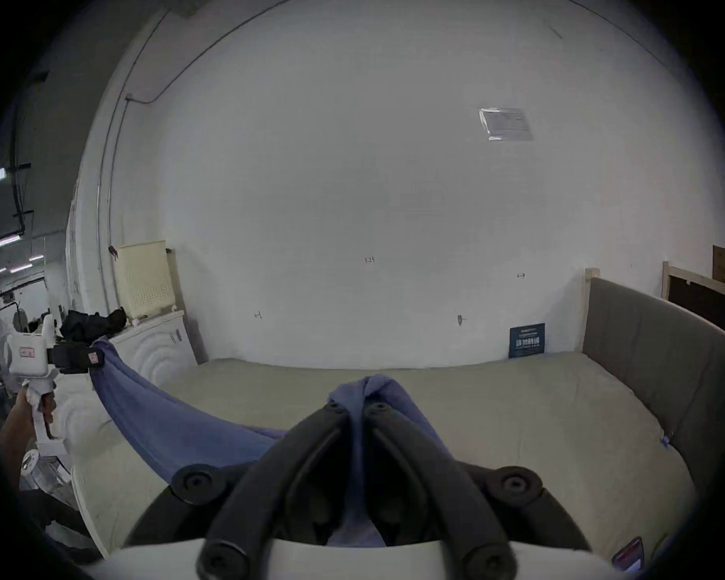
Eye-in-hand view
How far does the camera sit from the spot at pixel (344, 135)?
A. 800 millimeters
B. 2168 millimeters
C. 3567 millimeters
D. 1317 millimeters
A. 800 millimeters
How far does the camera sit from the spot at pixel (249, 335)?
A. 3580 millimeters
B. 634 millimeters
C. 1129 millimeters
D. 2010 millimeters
C. 1129 millimeters
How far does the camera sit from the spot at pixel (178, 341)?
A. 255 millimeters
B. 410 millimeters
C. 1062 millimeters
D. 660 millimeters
C. 1062 millimeters
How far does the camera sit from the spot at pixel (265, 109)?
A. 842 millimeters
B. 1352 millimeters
A. 842 millimeters
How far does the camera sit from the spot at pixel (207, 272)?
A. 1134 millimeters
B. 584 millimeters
A. 1134 millimeters
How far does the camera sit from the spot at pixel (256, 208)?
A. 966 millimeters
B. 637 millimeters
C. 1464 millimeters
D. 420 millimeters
A. 966 millimeters
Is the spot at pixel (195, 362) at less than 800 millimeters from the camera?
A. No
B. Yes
A. No
